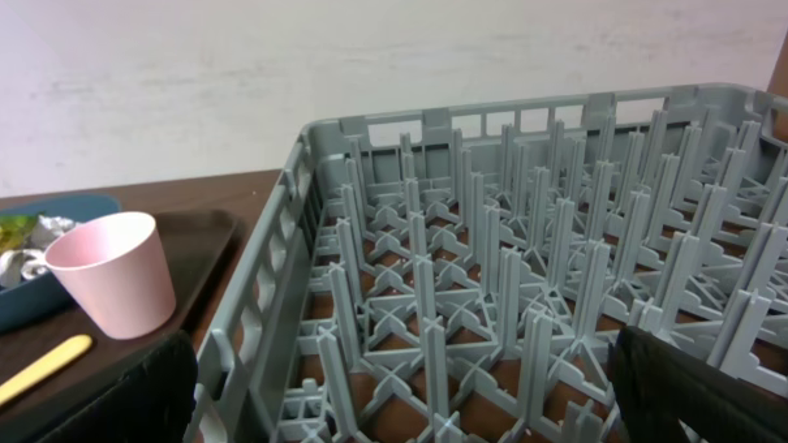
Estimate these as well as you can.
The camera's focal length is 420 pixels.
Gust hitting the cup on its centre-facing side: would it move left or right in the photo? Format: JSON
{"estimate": "left"}

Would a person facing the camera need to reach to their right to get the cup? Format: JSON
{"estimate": "yes"}

